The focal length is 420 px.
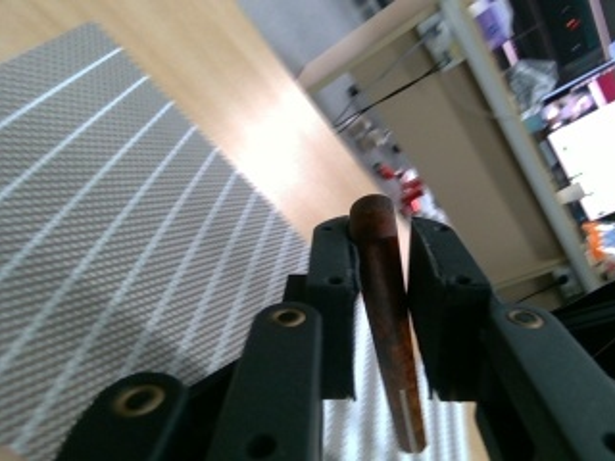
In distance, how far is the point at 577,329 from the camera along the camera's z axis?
1311mm

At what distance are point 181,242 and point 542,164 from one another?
5.241 feet

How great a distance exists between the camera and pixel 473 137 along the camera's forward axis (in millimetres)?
1446

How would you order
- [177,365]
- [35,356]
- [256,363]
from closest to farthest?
[256,363], [35,356], [177,365]

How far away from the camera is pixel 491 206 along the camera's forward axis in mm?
1609

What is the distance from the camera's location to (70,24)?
0.154 m

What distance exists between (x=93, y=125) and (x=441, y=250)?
122 millimetres

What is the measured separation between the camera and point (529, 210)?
61.65 inches

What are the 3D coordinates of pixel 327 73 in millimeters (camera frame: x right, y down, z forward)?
(77, -581, 1544)

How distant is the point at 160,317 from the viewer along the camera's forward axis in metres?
0.135

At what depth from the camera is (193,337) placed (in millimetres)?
141

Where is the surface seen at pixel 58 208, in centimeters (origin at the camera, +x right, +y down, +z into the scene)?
(-7.0, -0.6, 12.5)

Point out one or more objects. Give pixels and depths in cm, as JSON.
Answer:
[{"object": "handle", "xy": [385, 296], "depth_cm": 9.4}]

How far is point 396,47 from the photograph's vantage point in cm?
134.1

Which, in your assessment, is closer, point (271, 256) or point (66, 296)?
point (66, 296)

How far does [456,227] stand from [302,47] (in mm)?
1215

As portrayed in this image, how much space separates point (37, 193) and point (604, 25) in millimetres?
1994
